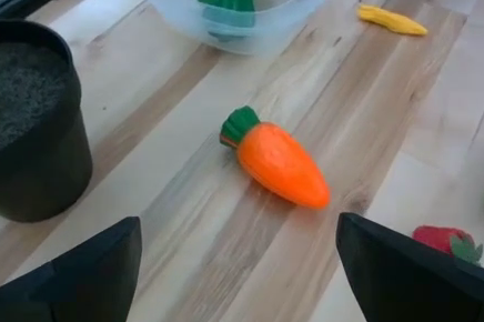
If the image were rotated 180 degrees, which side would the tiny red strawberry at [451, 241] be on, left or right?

left

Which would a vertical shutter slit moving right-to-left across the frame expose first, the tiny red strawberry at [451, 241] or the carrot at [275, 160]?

the tiny red strawberry

